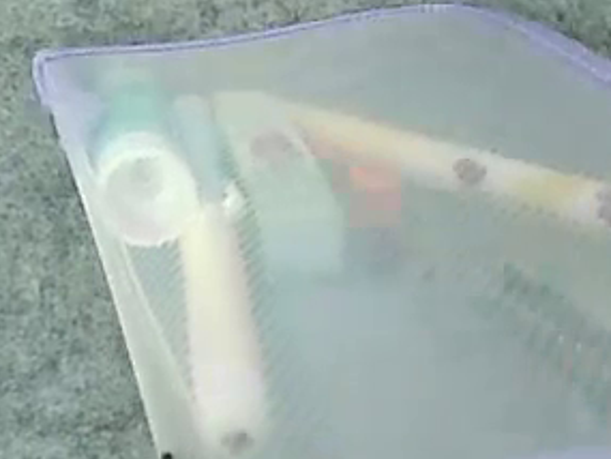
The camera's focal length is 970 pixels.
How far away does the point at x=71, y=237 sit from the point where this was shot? 26.1 centimetres.
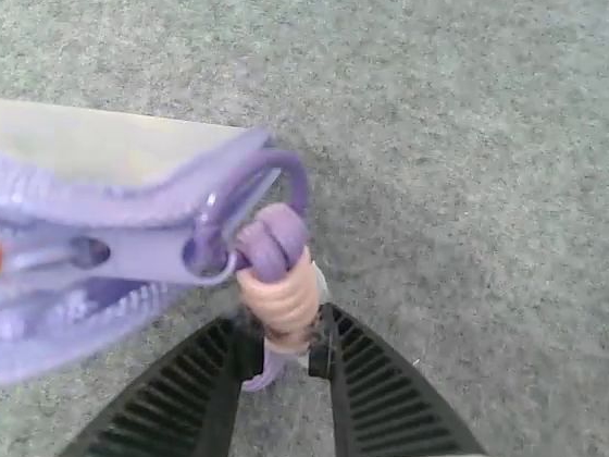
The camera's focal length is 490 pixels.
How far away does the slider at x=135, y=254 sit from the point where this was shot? 8.1 centimetres.
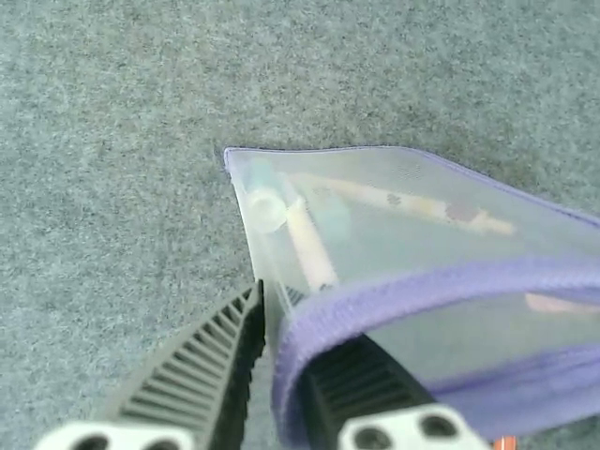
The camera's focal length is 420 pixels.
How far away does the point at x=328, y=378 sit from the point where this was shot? 9.5 centimetres.
